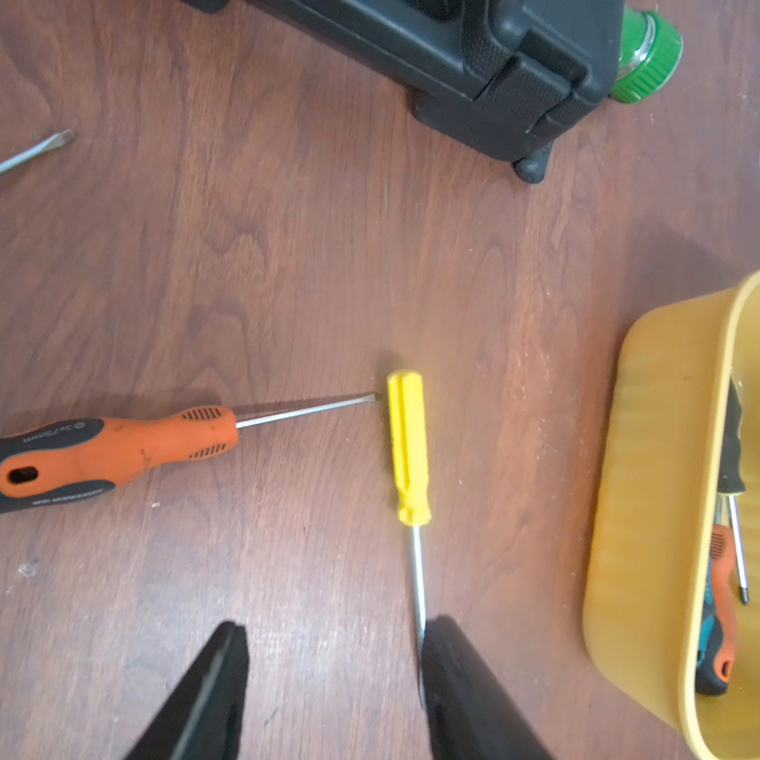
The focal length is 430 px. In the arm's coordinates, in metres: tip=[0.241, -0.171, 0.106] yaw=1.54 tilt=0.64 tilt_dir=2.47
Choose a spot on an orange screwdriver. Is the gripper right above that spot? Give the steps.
Orange screwdriver: at (109, 453)
Spot straight below the gripper: (247, 525)
Offset right in the picture ≈ -0.051 m
Offset up in the picture ≈ 0.032 m
Picture right, in the arm's axes = (cos(yaw), sin(yaw)) = (cos(1.54), sin(1.54)) = (0.031, 1.000)
Picture up, in the arm's axes = (-sin(yaw), cos(yaw)) = (-1.000, 0.031)
Move = offset right * picture right + offset up * picture up = -0.051 * (0.031, 1.000) + 0.032 * (-1.000, 0.031) = (-0.034, -0.050) m
Target = tip + move = (0.241, -0.171) + (-0.034, -0.050) = (0.207, -0.221) m
Distance to move = sqrt((-0.034)^2 + (-0.050)^2) = 0.060 m
Lined up (within 0.02 m)? 0.060 >= 0.02, so no
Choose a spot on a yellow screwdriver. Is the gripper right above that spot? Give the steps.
Yellow screwdriver: at (408, 446)
Spot straight below the gripper: (247, 525)
Offset right in the picture ≈ 0.071 m
Offset up in the picture ≈ 0.029 m
Picture right, in the arm's axes = (cos(yaw), sin(yaw)) = (cos(1.54), sin(1.54)) = (0.031, 1.000)
Picture up, in the arm's axes = (-sin(yaw), cos(yaw)) = (-1.000, 0.031)
Move = offset right * picture right + offset up * picture up = 0.071 * (0.031, 1.000) + 0.029 * (-1.000, 0.031) = (-0.027, 0.072) m
Target = tip + move = (0.241, -0.171) + (-0.027, 0.072) = (0.214, -0.099) m
Distance to move = sqrt((-0.027)^2 + 0.072^2) = 0.077 m
Lined up (within 0.02 m)? 0.077 >= 0.02, so no
